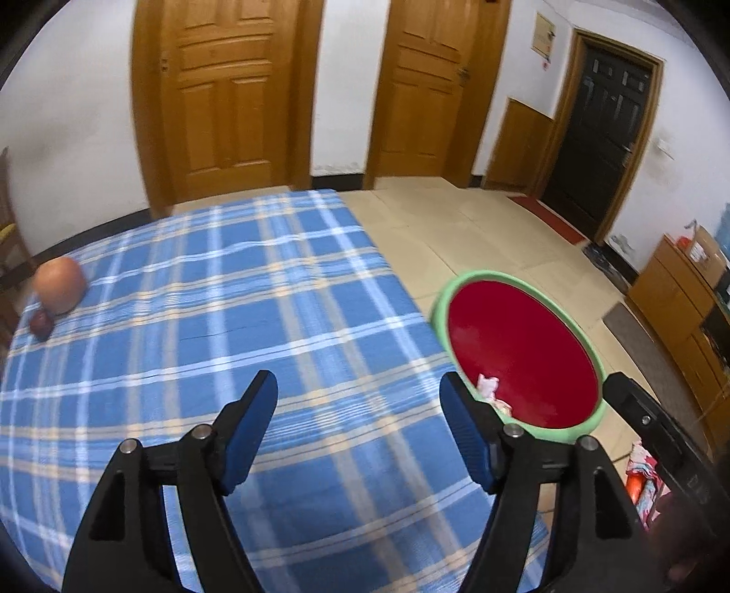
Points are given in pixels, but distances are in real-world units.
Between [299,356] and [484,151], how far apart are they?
2.336m

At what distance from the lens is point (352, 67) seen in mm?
1114

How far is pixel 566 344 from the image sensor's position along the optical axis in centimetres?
32.0

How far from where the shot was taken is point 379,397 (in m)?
0.198

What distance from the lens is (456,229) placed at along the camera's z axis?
5.081 feet

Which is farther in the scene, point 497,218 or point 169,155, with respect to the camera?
point 497,218

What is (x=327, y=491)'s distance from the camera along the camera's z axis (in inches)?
5.75

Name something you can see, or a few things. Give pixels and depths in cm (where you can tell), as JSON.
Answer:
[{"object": "orange-brown round fruit", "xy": [59, 285]}, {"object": "low cabinet", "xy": [680, 292]}, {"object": "blue plaid tablecloth", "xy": [205, 319], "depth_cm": 22.7}, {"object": "small dark red fruit", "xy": [41, 325]}]

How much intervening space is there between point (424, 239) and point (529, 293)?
1109mm

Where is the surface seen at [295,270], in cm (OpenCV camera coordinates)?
(-6.8, -3.2, 28.2)

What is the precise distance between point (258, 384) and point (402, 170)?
7.164ft

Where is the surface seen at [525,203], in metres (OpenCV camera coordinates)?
(1.514, -0.908, 2.159)

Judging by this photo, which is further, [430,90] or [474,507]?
[430,90]

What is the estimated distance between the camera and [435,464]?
16.5 centimetres

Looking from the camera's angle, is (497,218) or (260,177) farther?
(497,218)

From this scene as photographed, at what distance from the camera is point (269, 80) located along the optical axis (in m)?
1.156

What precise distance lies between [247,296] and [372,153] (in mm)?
1629

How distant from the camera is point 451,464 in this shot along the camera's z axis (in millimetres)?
165
